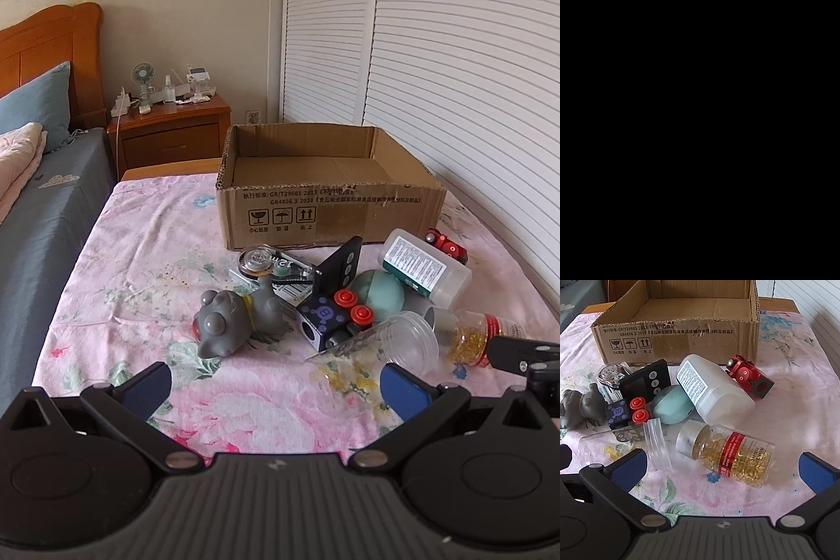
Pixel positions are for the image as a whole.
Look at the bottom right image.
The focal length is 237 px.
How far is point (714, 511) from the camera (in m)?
0.21
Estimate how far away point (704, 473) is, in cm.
23.9
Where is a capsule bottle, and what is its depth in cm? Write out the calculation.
Pixel: (731, 450)
Opposite edges: (678, 434), (768, 466)
Span in the image = √((768 − 678)² + (466 − 434)²) = 96 px
Actual span ≈ 9.2 cm
Distance = focal length × actual span ÷ span in the image = 237 × 9.2 ÷ 96 = 22.7 cm
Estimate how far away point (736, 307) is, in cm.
47.0
